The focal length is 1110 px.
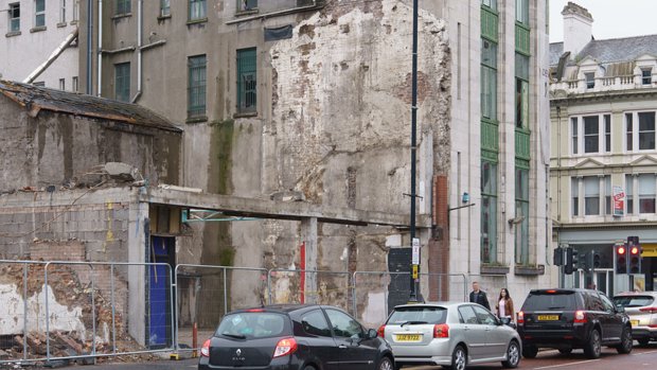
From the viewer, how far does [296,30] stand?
1484 inches

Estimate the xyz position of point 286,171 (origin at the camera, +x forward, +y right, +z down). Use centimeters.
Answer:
(3747, -141, -46)

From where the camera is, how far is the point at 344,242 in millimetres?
35969

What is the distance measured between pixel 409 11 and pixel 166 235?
43.5ft

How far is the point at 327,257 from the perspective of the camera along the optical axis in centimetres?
3616

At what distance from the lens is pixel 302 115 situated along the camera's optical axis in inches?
1473

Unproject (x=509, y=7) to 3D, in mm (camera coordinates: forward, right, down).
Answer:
(39219, 6357, -6227)

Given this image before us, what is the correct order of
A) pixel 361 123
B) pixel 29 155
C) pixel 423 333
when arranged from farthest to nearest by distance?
1. pixel 361 123
2. pixel 29 155
3. pixel 423 333

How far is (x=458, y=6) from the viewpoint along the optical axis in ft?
117

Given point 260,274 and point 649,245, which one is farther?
point 649,245

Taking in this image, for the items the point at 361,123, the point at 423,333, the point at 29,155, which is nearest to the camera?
the point at 423,333

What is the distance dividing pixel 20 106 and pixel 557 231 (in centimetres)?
4083

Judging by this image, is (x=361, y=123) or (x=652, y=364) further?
(x=361, y=123)

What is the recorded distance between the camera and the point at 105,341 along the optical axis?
74.2 feet

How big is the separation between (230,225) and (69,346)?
54.0 feet

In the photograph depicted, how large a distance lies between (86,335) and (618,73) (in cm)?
4746

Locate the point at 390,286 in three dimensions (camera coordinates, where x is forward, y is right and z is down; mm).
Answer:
(32406, 1802, 2958)

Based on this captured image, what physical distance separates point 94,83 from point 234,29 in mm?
6464

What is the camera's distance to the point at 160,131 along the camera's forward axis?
115ft

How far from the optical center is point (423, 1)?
35656 mm

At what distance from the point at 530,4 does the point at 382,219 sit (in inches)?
519

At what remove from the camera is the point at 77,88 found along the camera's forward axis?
42.7 metres

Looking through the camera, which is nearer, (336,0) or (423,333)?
(423,333)
